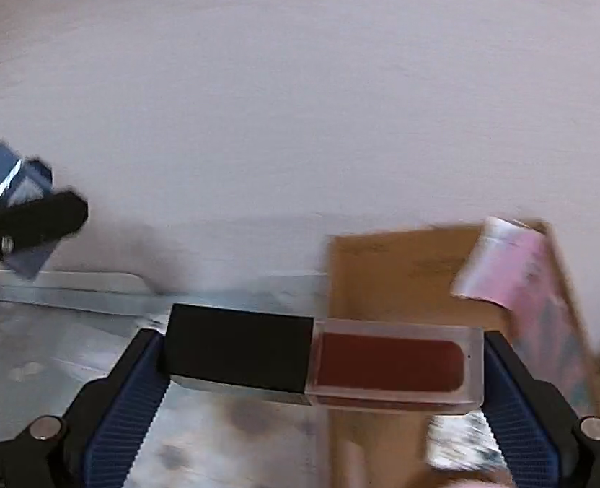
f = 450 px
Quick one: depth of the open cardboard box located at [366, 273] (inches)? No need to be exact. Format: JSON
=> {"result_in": 14}
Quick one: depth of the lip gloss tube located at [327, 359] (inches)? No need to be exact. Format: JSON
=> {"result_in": 4}
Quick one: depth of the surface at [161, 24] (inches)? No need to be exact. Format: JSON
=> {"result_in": 9}
